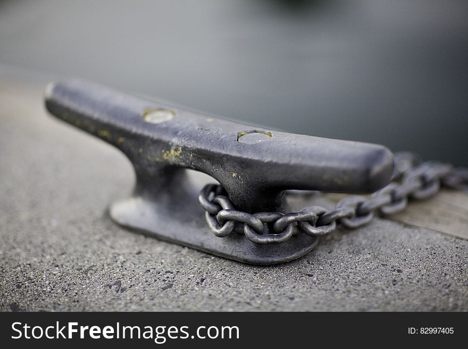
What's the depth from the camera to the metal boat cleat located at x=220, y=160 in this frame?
around 0.647 m

